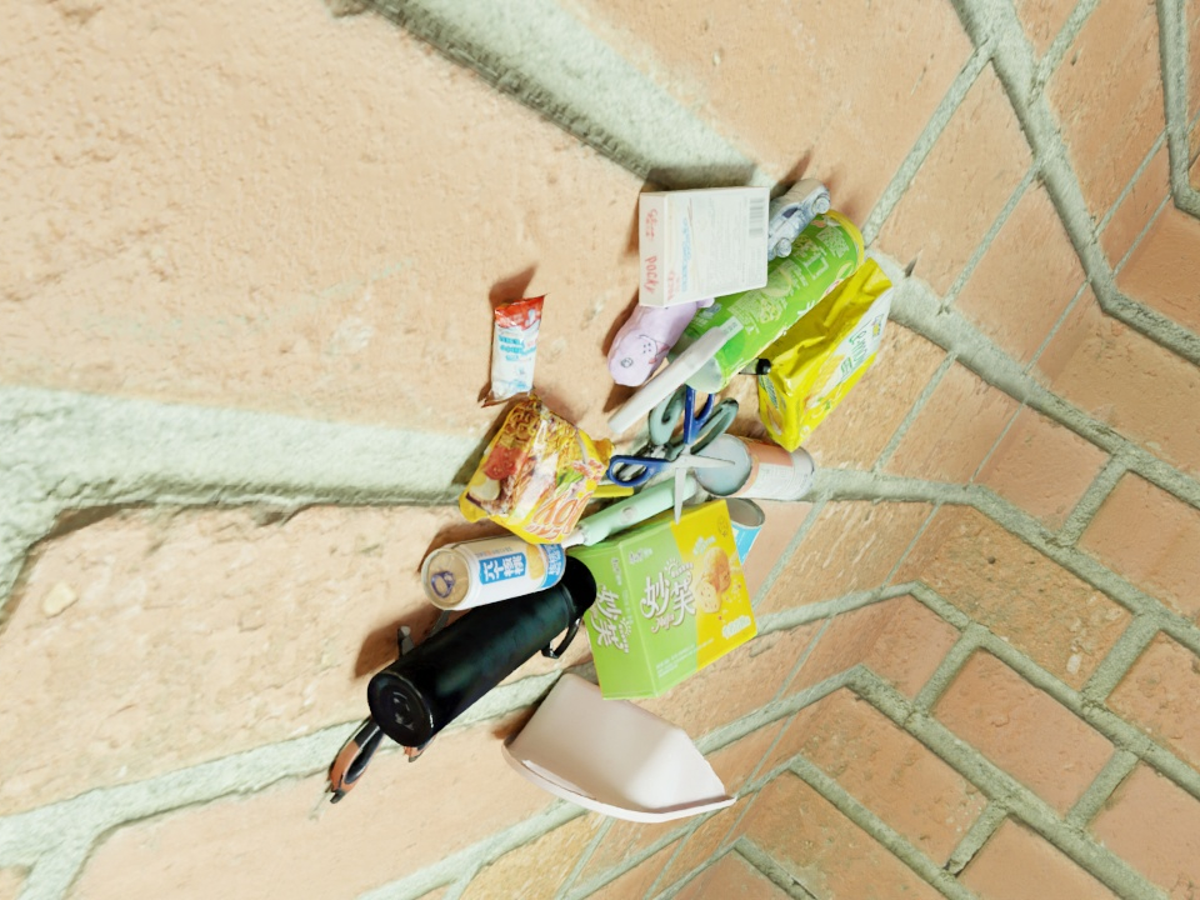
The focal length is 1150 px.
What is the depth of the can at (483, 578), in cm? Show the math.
Edge pixels: (422, 586), (563, 550)
Real size across the view ~ 12.1 cm
Size in pixels = sqrt((563 - 422)**2 + (586 - 550)**2) = 146 px
Depth = focal length * real size / size in pixels = 1150 * 12.1 / 146 = 95.3 cm
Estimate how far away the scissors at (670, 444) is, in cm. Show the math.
Edge pixels: (609, 483), (715, 397)
Real size across the view ~ 13.6 cm
Size in pixels = sqrt((715 - 609)**2 + (483 - 397)**2) = 136 px
Depth = focal length * real size / size in pixels = 1150 * 13.6 / 136 = 115.0 cm
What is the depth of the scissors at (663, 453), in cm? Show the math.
Edge pixels: (715, 395), (633, 491)
Real size across the view ~ 12.0 cm
Size in pixels = sqrt((715 - 633)**2 + (491 - 395)**2) = 126 px
Depth = focal length * real size / size in pixels = 1150 * 12.0 / 126 = 109.5 cm
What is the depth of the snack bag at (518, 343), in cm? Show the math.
Edge pixels: (519, 299), (510, 399)
Real size across the view ~ 7.1 cm
Size in pixels = sqrt((519 - 510)**2 + (399 - 299)**2) = 100 px
Depth = focal length * real size / size in pixels = 1150 * 7.1 / 100 = 81.7 cm
